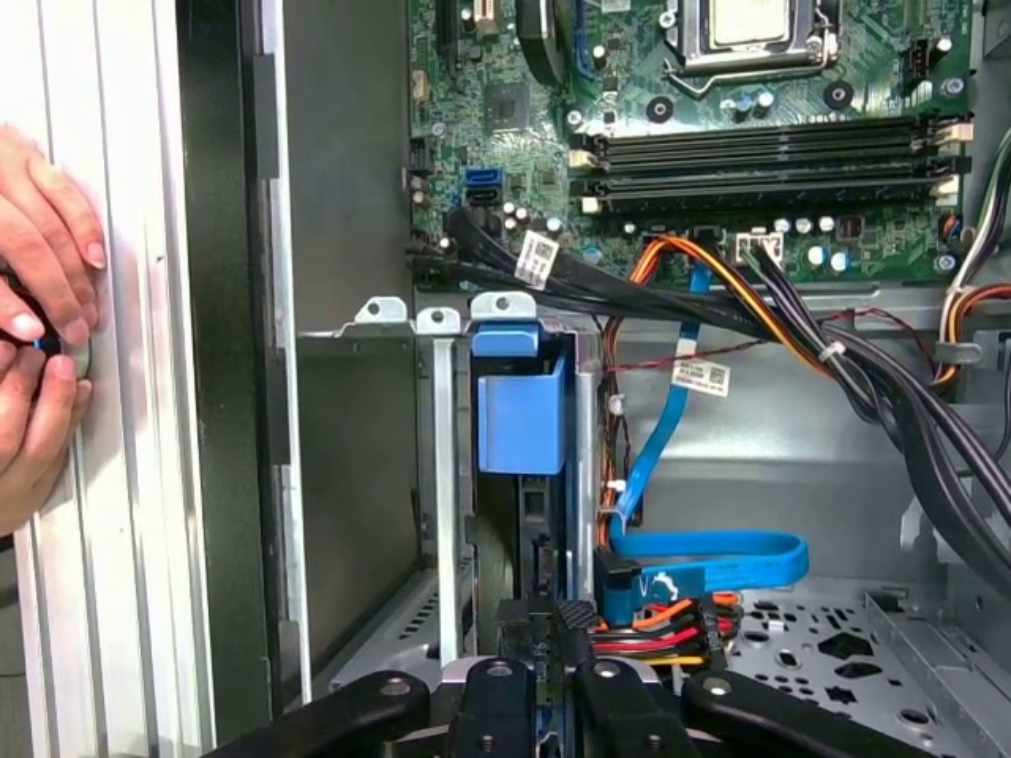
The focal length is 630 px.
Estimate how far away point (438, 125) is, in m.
0.307
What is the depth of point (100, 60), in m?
0.369
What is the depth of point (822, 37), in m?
0.267
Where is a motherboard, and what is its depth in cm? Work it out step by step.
Location: (801, 127)
Edge pixels: (411, 141), (965, 141)
Size in the image = 965 - 411 = 554 px
Real size: about 23.8 cm
Depth = focal length * real size / size in the image = 630 * 23.8 / 554 = 27.1 cm
